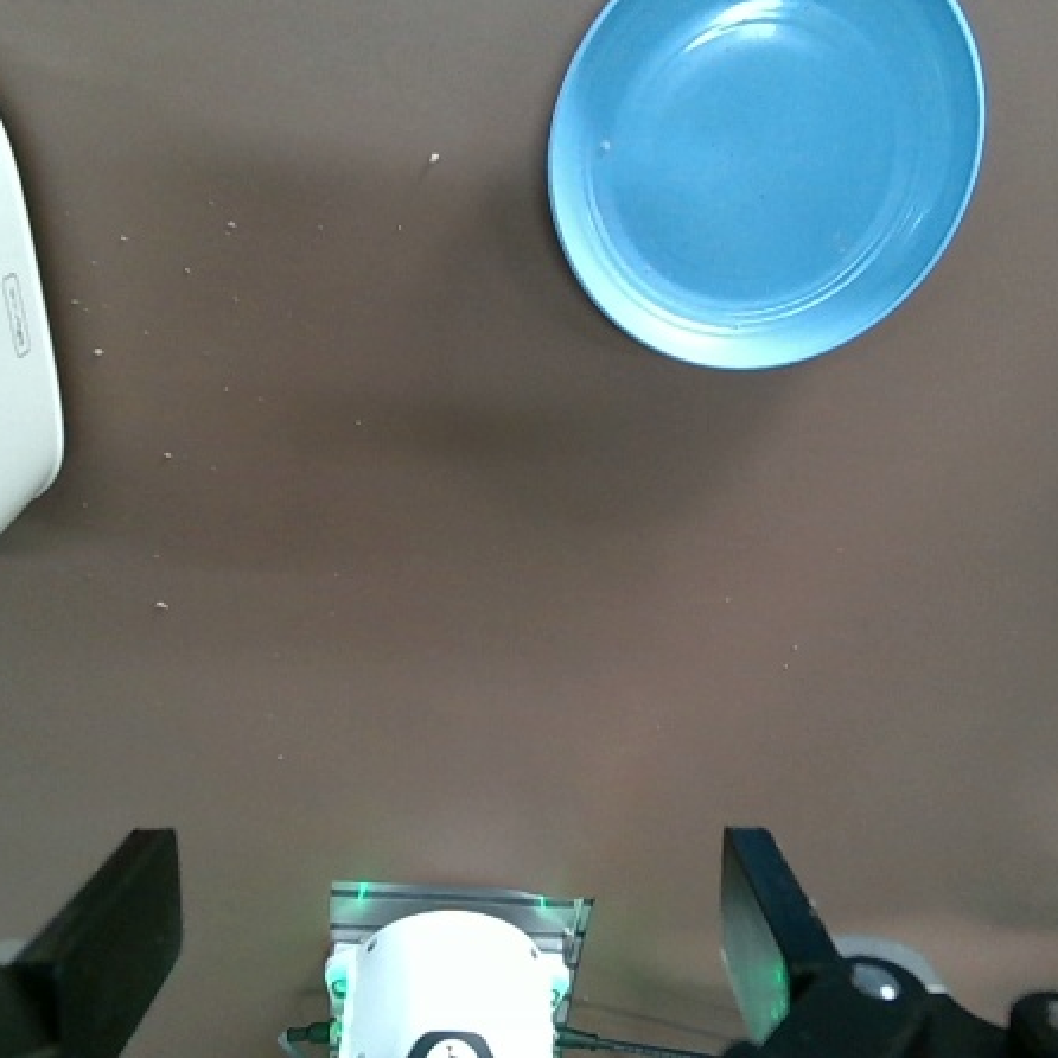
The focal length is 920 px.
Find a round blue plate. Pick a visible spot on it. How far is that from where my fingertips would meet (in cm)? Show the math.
Where the fingertips would meet: pixel (455, 846), depth ≈ 16.4 cm
Round blue plate: pixel (767, 145), depth ≈ 43.0 cm
Ahead = object depth - fingertip depth = 43.0 - 16.4 = 26.6 cm
Right of the fingertips ≈ 13.0 cm
Down from the fingertips ≈ -22.8 cm
Distance = sqrt(ahead^2 + right^2 + down^2) = sqrt(26.6^2 + 13.0^2 + (-22.8)^2) = 37.4 cm
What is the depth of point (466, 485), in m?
0.517
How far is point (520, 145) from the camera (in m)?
0.432
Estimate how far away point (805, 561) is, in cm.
55.1
